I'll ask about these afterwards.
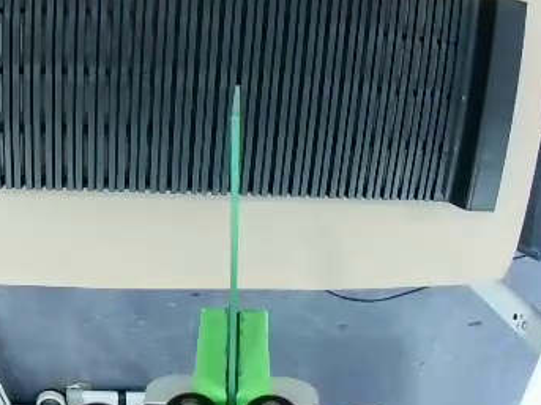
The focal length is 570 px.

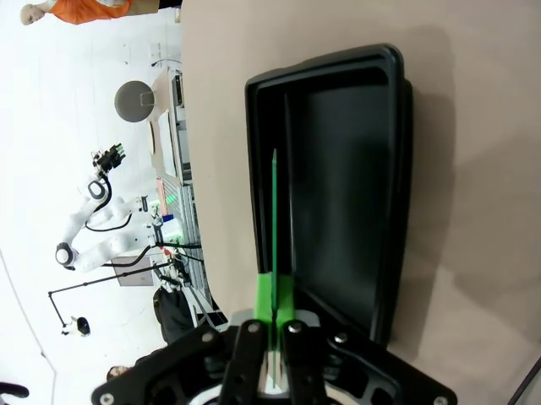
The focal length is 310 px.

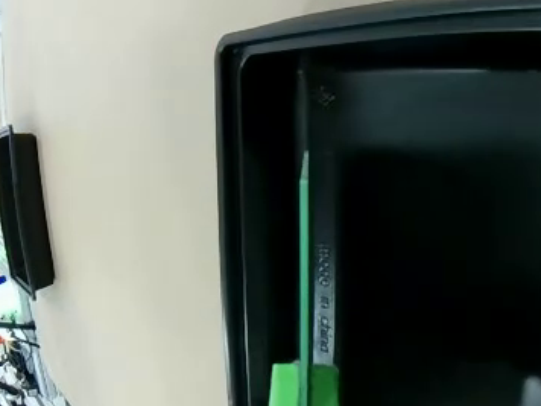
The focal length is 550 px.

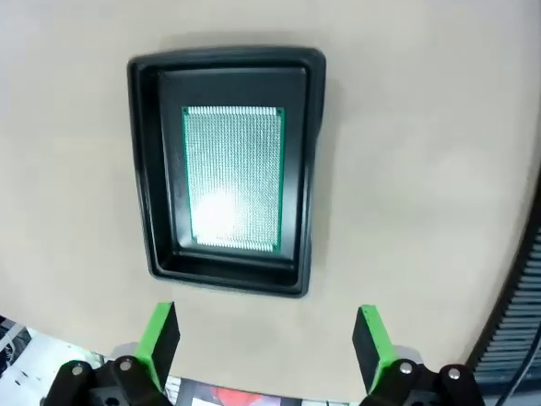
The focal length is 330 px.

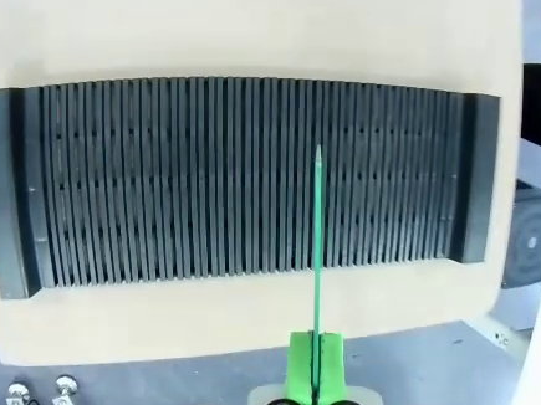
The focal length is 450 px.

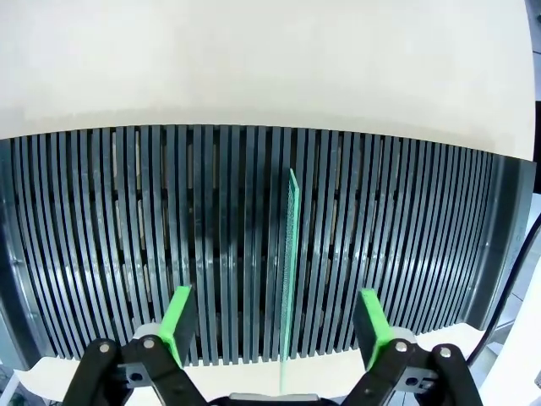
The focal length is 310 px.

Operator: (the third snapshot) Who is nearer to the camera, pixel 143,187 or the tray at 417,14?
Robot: That would be the tray at 417,14.
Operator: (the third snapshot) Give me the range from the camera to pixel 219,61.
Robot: 183 mm or so.
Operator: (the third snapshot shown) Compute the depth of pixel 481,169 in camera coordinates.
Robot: 143 mm, roughly.
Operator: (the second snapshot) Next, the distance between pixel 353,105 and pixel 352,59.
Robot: Roughly 44 mm.
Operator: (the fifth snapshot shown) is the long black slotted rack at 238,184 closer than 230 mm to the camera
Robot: No.
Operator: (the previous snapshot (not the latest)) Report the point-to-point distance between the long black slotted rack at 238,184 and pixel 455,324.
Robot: Close to 1575 mm.
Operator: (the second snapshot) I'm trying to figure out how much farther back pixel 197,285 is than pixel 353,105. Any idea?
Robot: It's 1490 mm farther away.
